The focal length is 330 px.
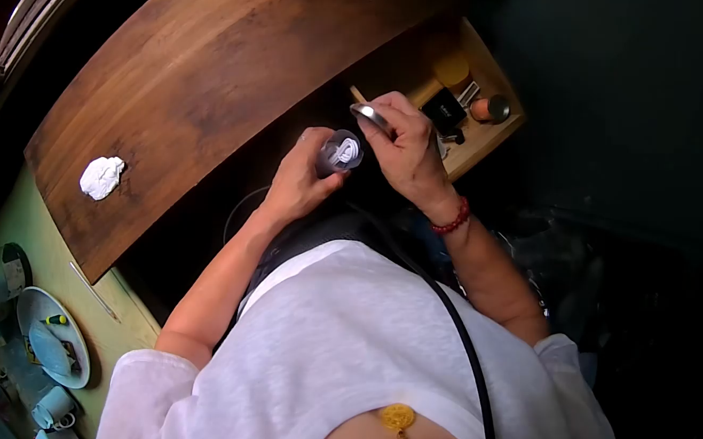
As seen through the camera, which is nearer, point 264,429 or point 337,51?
point 264,429

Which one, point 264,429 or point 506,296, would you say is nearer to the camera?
point 264,429

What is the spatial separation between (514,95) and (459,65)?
0.123 meters

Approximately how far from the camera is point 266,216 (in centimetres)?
37.3

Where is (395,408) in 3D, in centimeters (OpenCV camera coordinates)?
(3.1, 12.0, 18.4)

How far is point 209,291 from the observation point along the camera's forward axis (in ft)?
1.152

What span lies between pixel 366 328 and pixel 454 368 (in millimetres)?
69

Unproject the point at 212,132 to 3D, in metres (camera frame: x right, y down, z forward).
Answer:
(-0.206, -0.131, 0.450)

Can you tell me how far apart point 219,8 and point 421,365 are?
1.809 ft

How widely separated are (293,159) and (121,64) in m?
0.378

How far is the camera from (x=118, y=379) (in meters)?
0.209

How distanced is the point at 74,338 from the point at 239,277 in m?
0.674

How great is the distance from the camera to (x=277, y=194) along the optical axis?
1.247ft

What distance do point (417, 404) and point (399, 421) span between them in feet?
0.060

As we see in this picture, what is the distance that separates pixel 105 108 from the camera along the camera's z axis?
429mm

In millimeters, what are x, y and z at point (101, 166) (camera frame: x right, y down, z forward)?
(-427, -91, 442)

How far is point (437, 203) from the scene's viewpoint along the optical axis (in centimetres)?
30.7

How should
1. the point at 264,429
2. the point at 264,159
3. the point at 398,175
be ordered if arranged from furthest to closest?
the point at 264,159 → the point at 398,175 → the point at 264,429

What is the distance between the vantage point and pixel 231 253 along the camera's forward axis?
36.5cm

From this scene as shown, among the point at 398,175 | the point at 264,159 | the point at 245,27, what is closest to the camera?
the point at 398,175

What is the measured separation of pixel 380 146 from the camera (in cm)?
31.1

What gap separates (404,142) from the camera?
0.302 m
